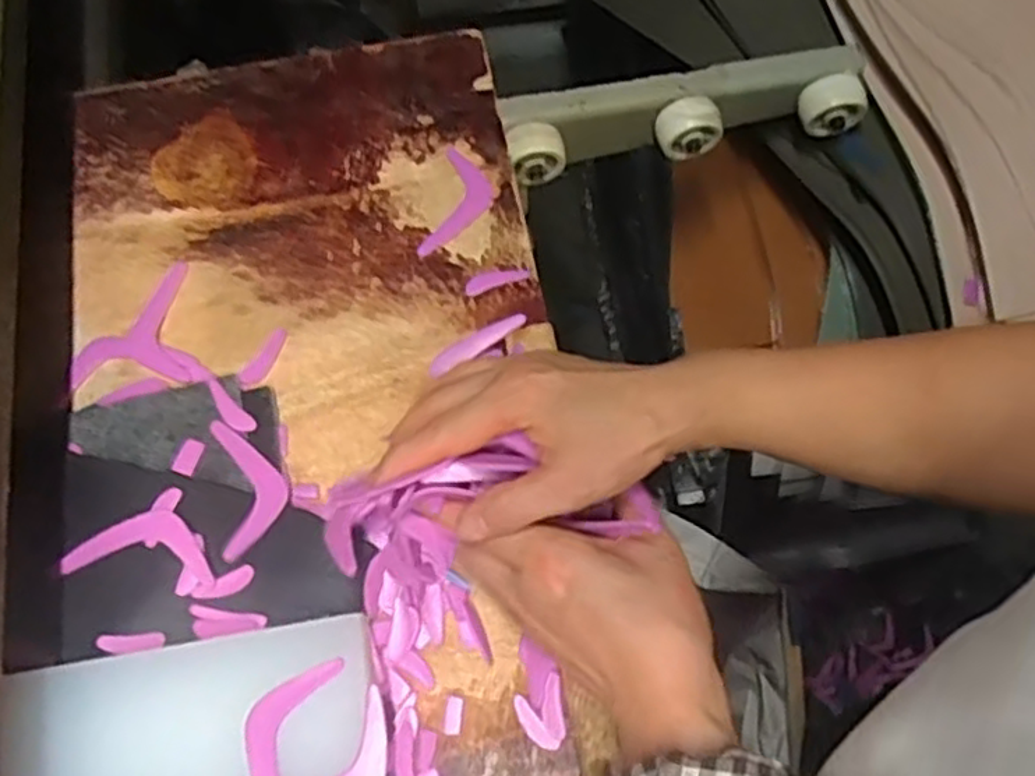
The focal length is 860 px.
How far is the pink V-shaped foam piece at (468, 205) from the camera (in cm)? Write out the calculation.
Endpoints: (454, 147), (422, 256)
True size ≈ 6.9 cm
Size in the image = √((454 - 422)² + (256 - 147)²) = 114 px
Depth = focal length × true size / size in the image = 860 × 6.9 / 114 = 52.1 cm
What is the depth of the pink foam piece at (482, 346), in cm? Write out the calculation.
Endpoints: (430, 368), (526, 317)
True size ≈ 6.0 cm
Size in the image = √((526 - 430)² + (368 - 317)²) = 109 px
Depth = focal length × true size / size in the image = 860 × 6.0 / 109 = 47.3 cm
